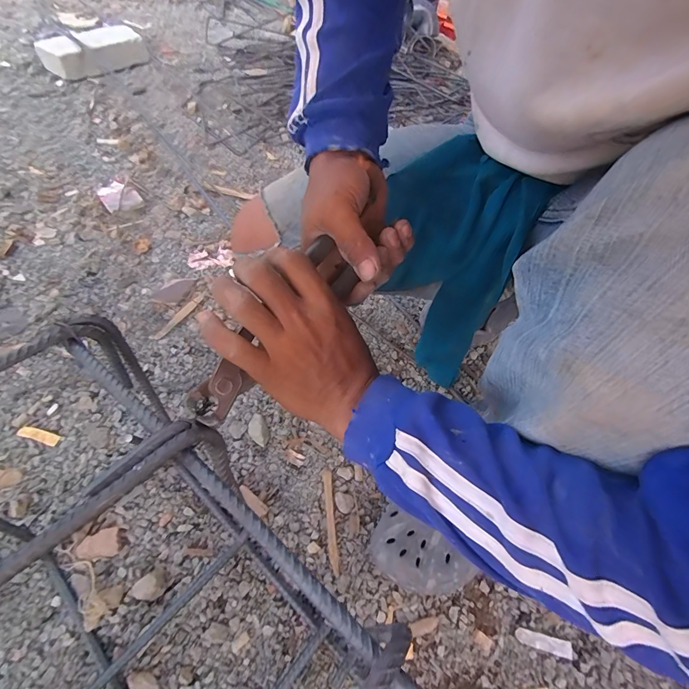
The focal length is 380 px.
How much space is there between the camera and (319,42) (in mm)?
291

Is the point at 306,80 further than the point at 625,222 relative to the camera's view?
Yes

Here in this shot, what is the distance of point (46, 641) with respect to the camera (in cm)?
38.5

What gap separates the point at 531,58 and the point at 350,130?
146 mm

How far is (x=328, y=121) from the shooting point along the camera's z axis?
11.52 inches

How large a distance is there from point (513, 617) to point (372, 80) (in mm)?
553

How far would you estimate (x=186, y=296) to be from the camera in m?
0.674

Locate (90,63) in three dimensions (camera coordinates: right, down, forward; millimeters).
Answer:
(-847, -938, 1270)

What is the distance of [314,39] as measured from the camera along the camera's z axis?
29.4 cm

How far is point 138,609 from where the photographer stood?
1.323 ft

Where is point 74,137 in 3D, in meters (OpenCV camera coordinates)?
(-0.750, -0.574, 1.056)

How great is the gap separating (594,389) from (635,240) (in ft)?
0.201

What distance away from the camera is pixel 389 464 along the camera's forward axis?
23.4 cm

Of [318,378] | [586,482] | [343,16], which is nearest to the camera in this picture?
[586,482]

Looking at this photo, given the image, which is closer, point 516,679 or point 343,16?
point 343,16

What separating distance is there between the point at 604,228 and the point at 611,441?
0.306 ft

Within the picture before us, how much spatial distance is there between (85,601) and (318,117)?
51.3 centimetres

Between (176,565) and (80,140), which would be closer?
(176,565)

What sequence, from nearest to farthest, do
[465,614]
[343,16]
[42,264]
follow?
1. [343,16]
2. [465,614]
3. [42,264]

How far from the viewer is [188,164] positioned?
981mm

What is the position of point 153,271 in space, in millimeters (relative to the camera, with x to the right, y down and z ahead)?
(-366, -140, 729)

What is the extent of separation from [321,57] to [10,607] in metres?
0.611

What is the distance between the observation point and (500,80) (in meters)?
0.205
